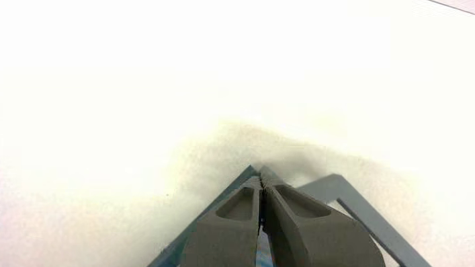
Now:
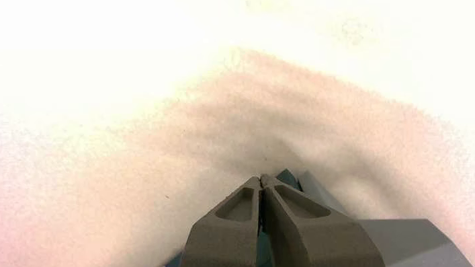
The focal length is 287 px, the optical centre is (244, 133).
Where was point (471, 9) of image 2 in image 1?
[349, 59]
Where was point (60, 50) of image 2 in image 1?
[104, 93]
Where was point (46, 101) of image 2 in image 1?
[90, 125]
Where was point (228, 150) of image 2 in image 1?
[210, 153]
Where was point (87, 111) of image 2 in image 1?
[116, 131]
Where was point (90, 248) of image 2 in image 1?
[106, 238]
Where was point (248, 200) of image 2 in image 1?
on the gripper
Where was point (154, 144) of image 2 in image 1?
[159, 152]
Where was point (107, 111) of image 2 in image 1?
[129, 130]
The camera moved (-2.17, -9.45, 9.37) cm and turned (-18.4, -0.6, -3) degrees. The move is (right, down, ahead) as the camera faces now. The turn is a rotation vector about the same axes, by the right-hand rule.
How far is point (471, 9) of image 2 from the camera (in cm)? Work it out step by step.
Match in image 1: (349, 59)
Lens distortion: small
Corrected for the turn = (349, 59) rotated by (18.4, 0.6, 3) degrees = (375, -46)
Parallax in x = 375 - 471 = -96 px
Pixels from centre = 375 - 244 = 131 px
Depth = (focal length · move right - pixels from centre · move ahead) / parallax = (287 · (-2.17) - 131 · 9.37) / (-96) = (-622.79 - 1227.47) / (-96) = -1850.26 / (-96) = 19.3 cm
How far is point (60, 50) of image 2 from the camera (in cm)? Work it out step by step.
Match in image 1: (104, 93)
Lens distortion: small
Corrected for the turn = (104, 93) rotated by (18.4, 0.6, 3) degrees = (98, -17)
Parallax in y = -17 - 50 = -67 px
Pixels from centre = -17 - 133 = -150 px
Depth = (focal length · move down - pixels from centre · move ahead) / parallax = (287 · (-9.45) - (-150) · 9.37) / (-67) = (-2712.15 - (-1405.5)) / (-67) = -1306.65 / (-67) = 19.5 cm
